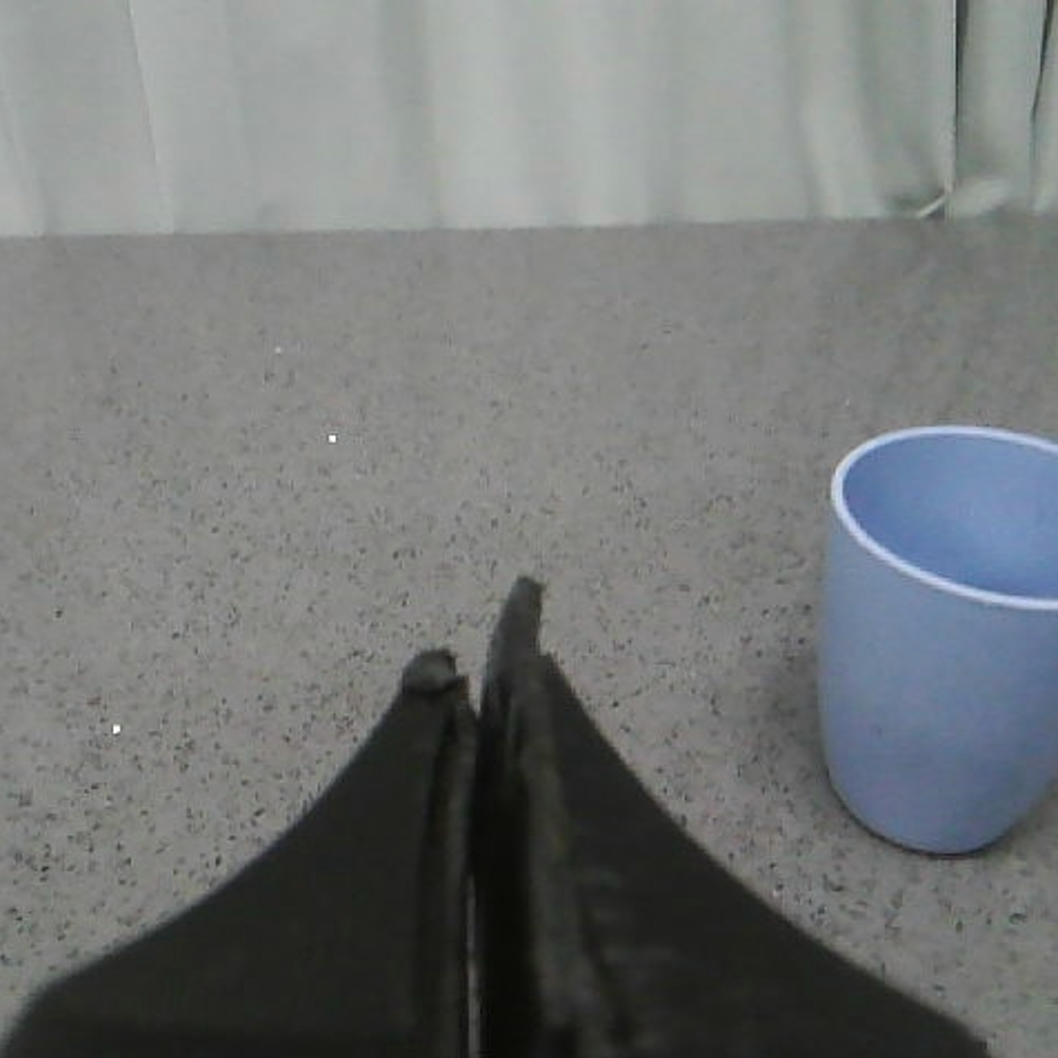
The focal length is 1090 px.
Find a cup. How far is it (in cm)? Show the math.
Position in the image: (994, 565)
Edge pixels: (858, 816), (1039, 440)
Apparent size = sqrt((1039 - 858)^2 + (816 - 440)^2) = 417 px
Real size: about 11.7 cm
Depth = focal length * real size / apparent size = 1090 * 11.7 / 417 = 30.6 cm
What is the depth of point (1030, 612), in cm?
24.3
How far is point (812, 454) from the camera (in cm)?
49.2
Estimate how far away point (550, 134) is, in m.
0.72
